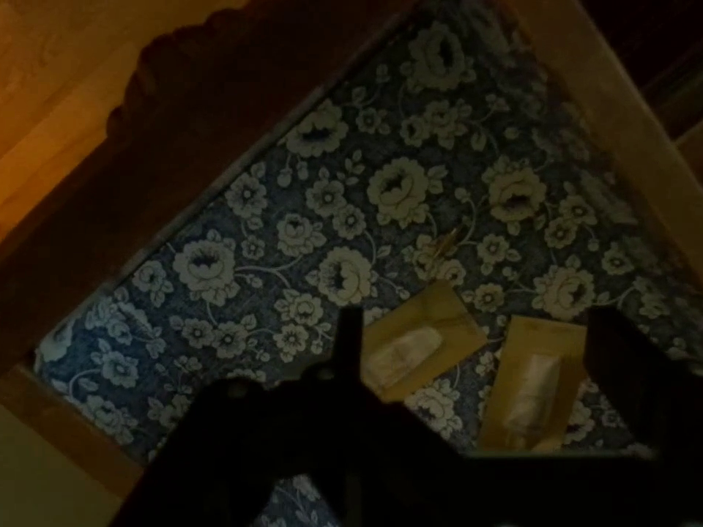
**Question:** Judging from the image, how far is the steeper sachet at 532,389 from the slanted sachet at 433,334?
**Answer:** approx 4.7 cm

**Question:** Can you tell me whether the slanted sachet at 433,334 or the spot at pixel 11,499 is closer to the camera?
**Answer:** The slanted sachet at 433,334, by the look of it.

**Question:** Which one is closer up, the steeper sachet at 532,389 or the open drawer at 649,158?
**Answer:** That would be the open drawer.

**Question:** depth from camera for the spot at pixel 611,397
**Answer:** The spot at pixel 611,397 sits about 14.6 cm away.

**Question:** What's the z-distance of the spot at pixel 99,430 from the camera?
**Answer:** 15.2 cm.

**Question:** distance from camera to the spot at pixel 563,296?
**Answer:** The spot at pixel 563,296 sits about 19.8 cm away.

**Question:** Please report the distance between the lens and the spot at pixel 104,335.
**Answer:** Somewhere near 18.0 cm.

